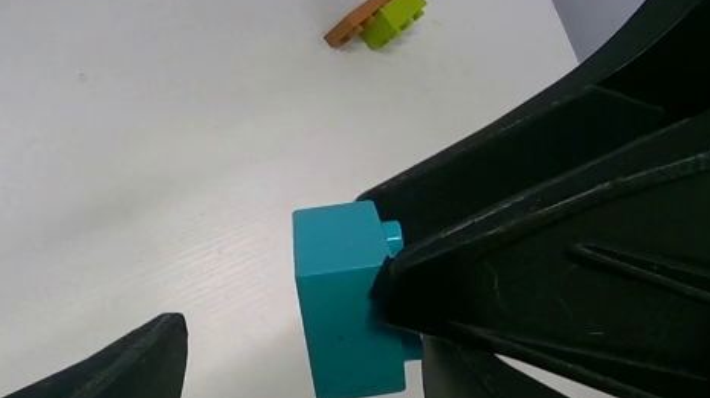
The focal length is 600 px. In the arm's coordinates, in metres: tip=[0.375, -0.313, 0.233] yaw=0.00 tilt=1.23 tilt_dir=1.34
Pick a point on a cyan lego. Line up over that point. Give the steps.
Cyan lego: pixel (356, 356)
Going straight down, the gripper lands at: (300, 326)
Error right in the image ≈ -0.006 m, after correcting for the viewing angle (in raw pixels, the point is right of the landing spot)
Error up in the image ≈ -0.011 m
Image right, in the arm's axes = (cos(yaw), sin(yaw)) = (cos(0.00), sin(0.00)) = (1.000, 0.000)
Image up, in the arm's axes = (-sin(yaw), cos(yaw)) = (0.000, 1.000)
Move = error right · image right + error up · image up = -0.006 · (1.000, 0.000) + (-0.011) · (0.000, 1.000) = (-0.006, -0.011) m
Target = tip + move = (0.375, -0.313) + (-0.006, -0.011) = (0.369, -0.324) m
Length of the move = √((-0.006)² + (-0.011)²) = 0.013 m
Lined up before the move (within 0.02 m)? 0.013 < 0.02, so yes
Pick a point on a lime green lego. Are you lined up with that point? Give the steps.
Lime green lego: pixel (405, 9)
Going straight down, the gripper lands at: (300, 326)
Error right in the image ≈ 0.177 m
Error up in the image ≈ 0.277 m
Image right, in the arm's axes = (cos(yaw), sin(yaw)) = (cos(0.00), sin(0.00)) = (1.000, 0.000)
Image up, in the arm's axes = (-sin(yaw), cos(yaw)) = (0.000, 1.000)
Move = error right · image right + error up · image up = 0.177 · (1.000, 0.000) + 0.277 · (0.000, 1.000) = (0.177, 0.277) m
Target = tip + move = (0.375, -0.313) + (0.177, 0.277) = (0.552, -0.036) m
Length of the move = √(0.177² + 0.277²) = 0.329 m
Lined up (within 0.02 m)? 0.329 ≥ 0.02, so no
